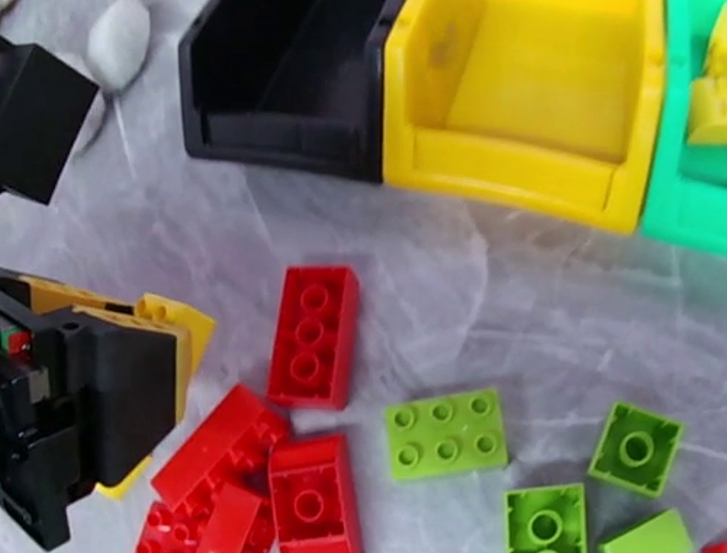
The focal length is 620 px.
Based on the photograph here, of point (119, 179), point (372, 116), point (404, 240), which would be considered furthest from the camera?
point (119, 179)

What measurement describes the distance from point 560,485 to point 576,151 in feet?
0.559

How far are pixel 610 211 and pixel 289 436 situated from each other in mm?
173

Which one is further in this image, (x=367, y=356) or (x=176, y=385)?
(x=367, y=356)

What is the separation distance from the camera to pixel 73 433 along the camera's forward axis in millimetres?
161

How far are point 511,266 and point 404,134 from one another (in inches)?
3.14

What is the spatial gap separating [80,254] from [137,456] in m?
0.208

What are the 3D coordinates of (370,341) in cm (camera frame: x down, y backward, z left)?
(3.0, -28.8, -0.3)

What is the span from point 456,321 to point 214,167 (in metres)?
0.177

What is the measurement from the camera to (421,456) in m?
0.239

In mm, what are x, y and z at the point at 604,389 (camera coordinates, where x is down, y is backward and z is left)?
(49, -250, -105)

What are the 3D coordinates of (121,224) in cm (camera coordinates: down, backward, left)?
(-3.3, -36.1, 15.1)

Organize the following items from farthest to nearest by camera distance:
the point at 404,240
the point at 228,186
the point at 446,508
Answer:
1. the point at 228,186
2. the point at 404,240
3. the point at 446,508

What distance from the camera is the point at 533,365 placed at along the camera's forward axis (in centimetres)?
26.4

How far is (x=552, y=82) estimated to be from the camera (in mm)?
323

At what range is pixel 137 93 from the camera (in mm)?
414

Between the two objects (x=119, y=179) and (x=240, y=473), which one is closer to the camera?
(x=240, y=473)

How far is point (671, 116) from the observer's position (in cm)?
21.9

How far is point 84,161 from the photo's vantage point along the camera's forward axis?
398 millimetres

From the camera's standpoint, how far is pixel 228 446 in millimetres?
249

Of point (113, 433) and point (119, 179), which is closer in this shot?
point (113, 433)

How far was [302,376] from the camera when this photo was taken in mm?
269

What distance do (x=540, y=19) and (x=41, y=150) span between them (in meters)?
0.303
